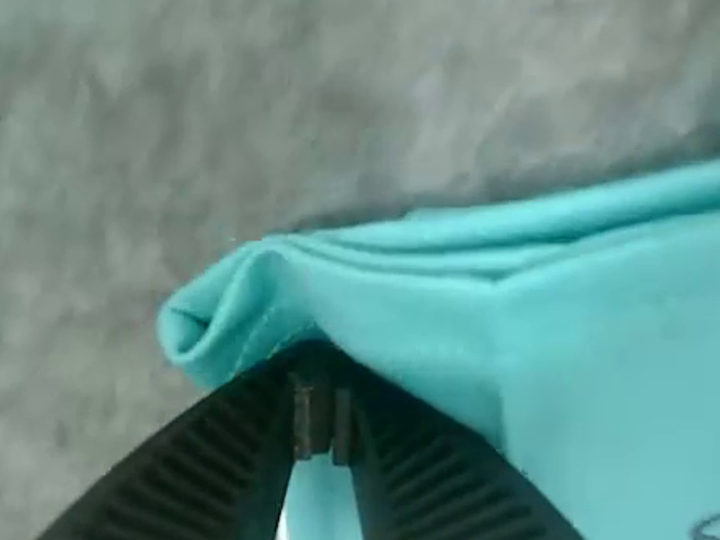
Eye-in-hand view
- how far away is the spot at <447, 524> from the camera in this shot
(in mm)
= 90
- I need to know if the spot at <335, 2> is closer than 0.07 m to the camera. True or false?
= False.
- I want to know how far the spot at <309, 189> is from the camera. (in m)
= 0.107
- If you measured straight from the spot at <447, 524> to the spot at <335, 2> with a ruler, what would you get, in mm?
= 67
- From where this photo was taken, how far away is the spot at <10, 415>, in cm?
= 13.1
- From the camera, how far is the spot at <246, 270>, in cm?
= 11.1
